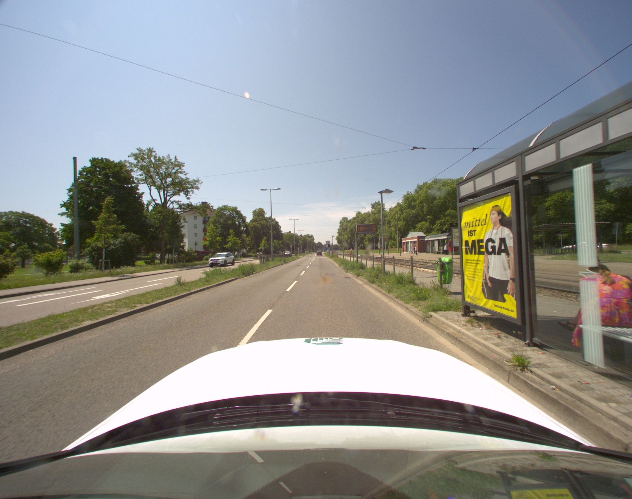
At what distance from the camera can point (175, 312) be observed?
6153 millimetres

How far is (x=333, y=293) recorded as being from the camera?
8.64 metres

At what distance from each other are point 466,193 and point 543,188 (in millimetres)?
1664

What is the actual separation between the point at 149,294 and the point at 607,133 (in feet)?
35.9

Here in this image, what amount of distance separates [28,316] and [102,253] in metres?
21.6

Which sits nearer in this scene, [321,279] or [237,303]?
[237,303]

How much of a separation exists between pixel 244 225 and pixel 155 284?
1869 inches

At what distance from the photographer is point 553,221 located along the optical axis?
45704 mm

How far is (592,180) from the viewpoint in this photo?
3671 mm

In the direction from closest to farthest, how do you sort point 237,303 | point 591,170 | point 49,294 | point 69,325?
point 591,170 < point 69,325 < point 237,303 < point 49,294

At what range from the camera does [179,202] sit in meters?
35.5

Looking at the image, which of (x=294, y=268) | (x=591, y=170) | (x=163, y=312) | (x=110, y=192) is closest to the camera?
(x=591, y=170)

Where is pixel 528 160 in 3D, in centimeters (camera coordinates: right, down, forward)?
(261, -108, 298)

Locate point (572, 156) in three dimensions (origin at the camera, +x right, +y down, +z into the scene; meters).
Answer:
(2.64, -0.94, 2.48)

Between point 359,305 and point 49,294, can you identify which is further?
point 49,294

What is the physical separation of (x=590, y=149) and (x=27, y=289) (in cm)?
2055

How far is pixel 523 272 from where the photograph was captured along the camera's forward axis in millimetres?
3139

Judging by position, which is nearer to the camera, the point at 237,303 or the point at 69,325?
the point at 69,325

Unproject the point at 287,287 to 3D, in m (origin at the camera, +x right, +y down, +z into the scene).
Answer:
(-1.40, 1.65, 10.08)

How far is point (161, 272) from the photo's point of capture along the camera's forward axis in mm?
21504

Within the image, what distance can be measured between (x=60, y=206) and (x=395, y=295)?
39112 mm

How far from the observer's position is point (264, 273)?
17071 mm

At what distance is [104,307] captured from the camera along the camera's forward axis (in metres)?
6.42
